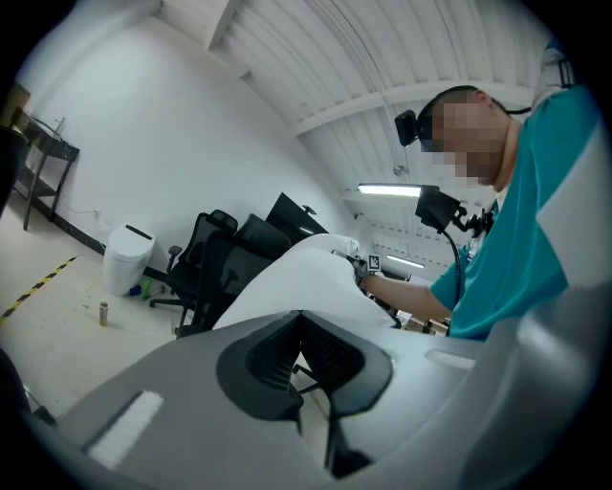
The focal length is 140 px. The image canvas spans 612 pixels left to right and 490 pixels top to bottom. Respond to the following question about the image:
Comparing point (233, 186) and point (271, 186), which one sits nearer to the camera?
point (233, 186)

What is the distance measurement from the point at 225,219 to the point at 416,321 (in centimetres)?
495.8

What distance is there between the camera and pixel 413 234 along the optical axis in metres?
3.03

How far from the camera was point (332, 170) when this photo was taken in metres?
2.61

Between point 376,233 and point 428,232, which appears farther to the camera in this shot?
point 376,233

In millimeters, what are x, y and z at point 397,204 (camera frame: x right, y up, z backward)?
(1605, 675, -2173)

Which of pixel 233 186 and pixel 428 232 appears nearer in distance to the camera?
pixel 233 186

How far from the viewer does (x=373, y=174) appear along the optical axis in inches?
84.41

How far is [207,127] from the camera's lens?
1.19 m

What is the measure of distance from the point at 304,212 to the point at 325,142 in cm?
123.2

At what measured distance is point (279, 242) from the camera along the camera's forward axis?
78.5 cm

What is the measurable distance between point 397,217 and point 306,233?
2209 millimetres

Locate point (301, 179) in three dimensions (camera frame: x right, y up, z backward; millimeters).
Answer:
(-26, 1052, -2245)

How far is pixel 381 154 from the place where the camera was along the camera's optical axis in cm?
170.4

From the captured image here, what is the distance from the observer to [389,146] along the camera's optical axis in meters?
1.51

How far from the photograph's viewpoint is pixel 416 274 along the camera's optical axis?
15.321 ft

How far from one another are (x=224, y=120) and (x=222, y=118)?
34mm

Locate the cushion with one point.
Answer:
[288,278]
